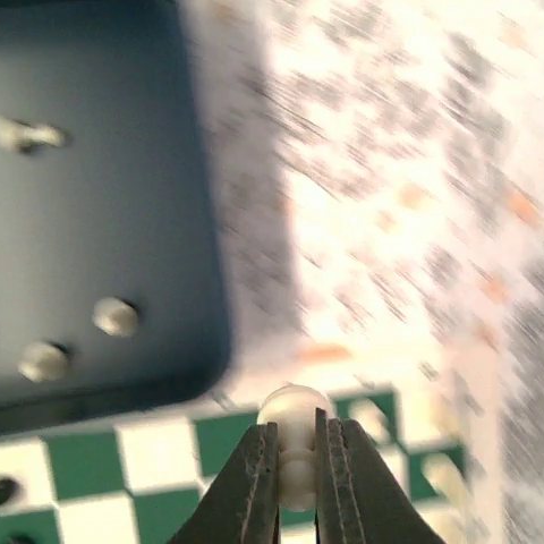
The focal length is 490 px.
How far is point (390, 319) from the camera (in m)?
0.261
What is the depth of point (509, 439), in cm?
27.9
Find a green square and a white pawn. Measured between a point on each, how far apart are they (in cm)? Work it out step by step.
Green square: pixel (84, 453), depth ≈ 24.6 cm
White pawn: pixel (288, 408), depth ≈ 9.6 cm
Gap in the image plane ≈ 12.4 cm
Depth gap = 24.6 - 9.6 = 15.0 cm
Total distance = sqrt(gap in the image plane^2 + depth gap^2) = sqrt(12.4^2 + 15.0^2) = 19.5 cm
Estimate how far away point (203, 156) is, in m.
0.238
